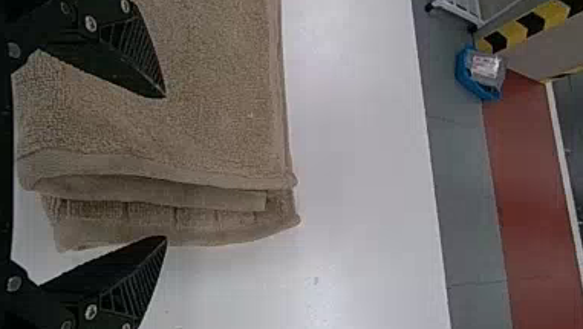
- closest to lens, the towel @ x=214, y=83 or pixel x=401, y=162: the towel @ x=214, y=83
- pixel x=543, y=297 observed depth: 187 cm
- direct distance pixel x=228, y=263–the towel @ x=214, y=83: 13 cm
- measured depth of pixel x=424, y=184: 36 cm
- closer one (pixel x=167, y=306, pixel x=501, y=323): pixel x=167, y=306
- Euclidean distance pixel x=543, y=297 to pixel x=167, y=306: 234 cm
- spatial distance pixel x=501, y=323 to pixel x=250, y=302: 189 cm
